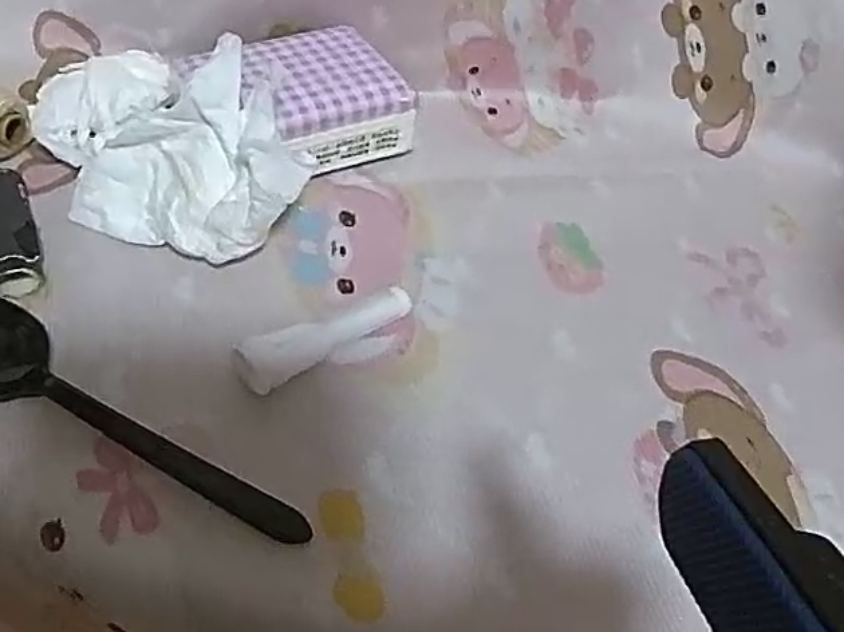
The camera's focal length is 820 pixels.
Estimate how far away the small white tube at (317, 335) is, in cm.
23.2
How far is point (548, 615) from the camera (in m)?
0.166
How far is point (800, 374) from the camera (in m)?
0.224
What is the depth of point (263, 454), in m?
0.195
